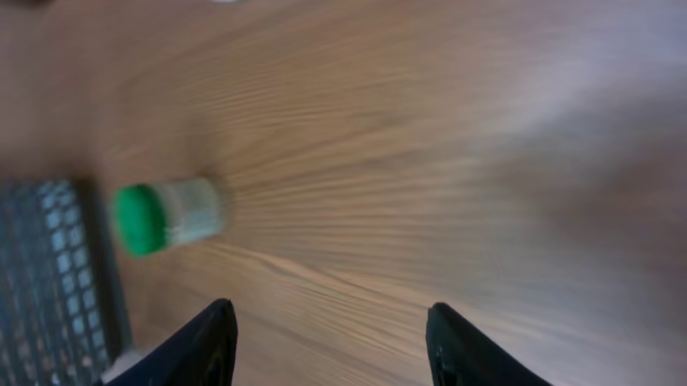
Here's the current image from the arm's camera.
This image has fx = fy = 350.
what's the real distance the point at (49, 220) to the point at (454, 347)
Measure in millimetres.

657 mm

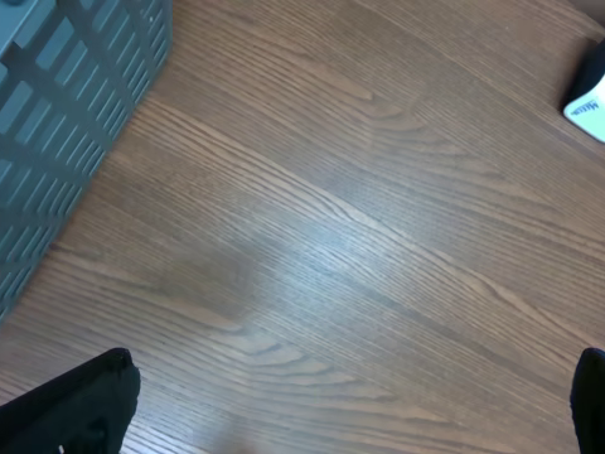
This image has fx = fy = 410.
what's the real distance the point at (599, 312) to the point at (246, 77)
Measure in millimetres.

505 mm

